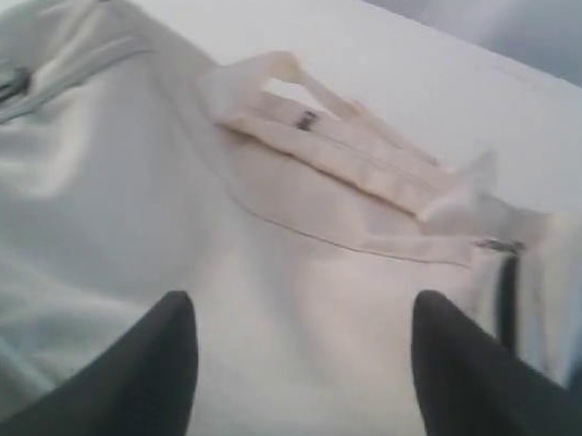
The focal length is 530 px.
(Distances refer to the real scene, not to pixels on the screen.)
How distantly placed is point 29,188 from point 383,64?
43.5 cm

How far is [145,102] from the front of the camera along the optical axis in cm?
38.9

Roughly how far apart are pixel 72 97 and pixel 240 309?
0.603 ft

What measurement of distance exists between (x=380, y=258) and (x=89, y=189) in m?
0.207

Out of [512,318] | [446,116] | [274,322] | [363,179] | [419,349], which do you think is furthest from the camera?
[446,116]

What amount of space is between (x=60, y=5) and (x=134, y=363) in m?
0.367

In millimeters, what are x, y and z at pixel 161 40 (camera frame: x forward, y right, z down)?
(407, -99, -136)

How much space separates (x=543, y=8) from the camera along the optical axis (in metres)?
0.628

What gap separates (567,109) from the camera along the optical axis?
58.6 cm

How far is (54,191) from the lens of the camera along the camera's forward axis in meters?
0.336

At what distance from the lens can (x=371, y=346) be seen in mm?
350

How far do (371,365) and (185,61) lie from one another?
0.272 meters

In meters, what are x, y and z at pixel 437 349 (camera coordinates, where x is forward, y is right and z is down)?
(0.096, 0.026, 0.023)

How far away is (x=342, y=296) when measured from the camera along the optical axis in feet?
1.241

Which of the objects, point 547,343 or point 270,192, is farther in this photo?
point 270,192

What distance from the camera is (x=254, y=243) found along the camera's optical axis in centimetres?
40.8

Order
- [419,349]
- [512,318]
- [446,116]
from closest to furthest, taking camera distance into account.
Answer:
1. [419,349]
2. [512,318]
3. [446,116]

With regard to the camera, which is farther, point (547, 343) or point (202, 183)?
point (202, 183)

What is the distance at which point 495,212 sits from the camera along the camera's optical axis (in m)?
0.405

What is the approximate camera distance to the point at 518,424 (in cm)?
7.1

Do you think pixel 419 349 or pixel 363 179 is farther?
pixel 363 179

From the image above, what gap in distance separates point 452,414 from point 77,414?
0.051 meters

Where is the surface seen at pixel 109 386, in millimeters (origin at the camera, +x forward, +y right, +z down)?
(81, -27, 25)
